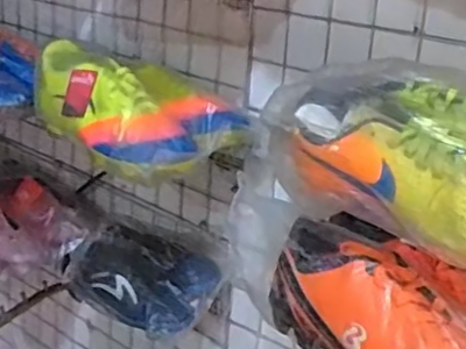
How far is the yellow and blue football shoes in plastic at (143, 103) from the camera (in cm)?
77.5
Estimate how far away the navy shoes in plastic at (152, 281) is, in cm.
85.0
